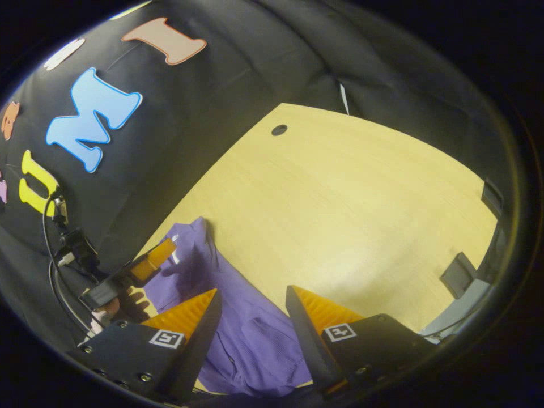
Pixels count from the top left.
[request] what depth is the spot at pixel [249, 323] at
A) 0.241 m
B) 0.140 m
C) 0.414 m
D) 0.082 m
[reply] A
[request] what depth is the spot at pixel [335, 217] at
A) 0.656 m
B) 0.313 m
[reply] B
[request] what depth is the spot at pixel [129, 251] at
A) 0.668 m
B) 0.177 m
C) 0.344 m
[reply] A
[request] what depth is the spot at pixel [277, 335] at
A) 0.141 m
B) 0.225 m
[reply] B
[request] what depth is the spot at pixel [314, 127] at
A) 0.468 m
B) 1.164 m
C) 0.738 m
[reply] A
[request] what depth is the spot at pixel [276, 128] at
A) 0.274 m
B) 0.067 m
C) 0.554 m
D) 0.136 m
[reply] C
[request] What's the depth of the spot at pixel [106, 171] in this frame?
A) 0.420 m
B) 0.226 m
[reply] A
